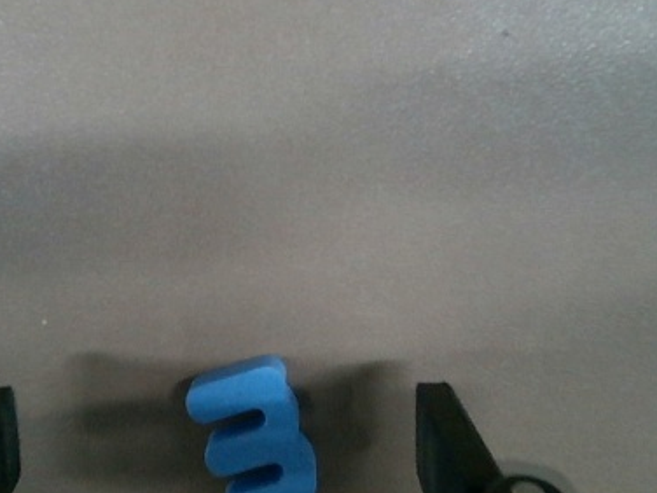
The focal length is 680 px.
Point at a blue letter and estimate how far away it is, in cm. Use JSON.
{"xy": [254, 443], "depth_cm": 15.9}
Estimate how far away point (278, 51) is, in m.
0.160
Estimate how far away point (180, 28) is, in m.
0.160
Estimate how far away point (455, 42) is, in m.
0.158
